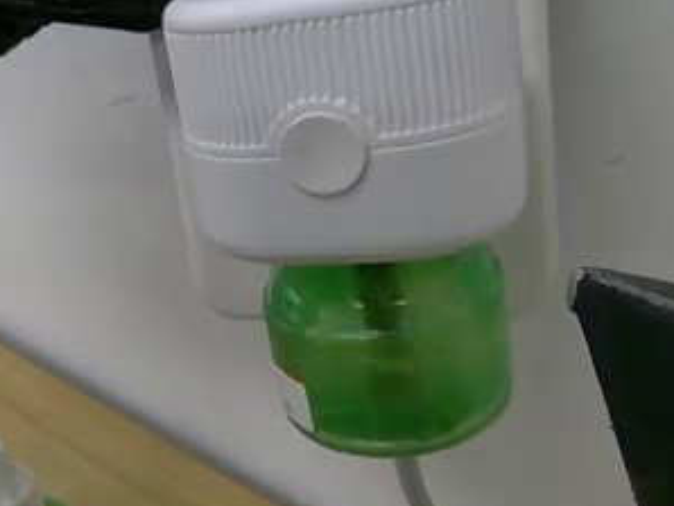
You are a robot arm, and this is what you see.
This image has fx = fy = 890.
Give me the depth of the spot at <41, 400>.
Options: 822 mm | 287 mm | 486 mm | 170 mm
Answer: 486 mm
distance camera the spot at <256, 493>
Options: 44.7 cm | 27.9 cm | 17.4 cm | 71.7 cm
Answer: 44.7 cm
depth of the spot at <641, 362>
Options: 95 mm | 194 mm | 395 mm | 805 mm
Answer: 95 mm
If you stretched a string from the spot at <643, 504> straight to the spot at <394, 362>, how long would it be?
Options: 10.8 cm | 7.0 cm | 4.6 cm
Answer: 4.6 cm
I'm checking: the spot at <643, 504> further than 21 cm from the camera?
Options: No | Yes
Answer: No
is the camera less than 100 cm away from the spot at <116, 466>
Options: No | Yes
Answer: Yes
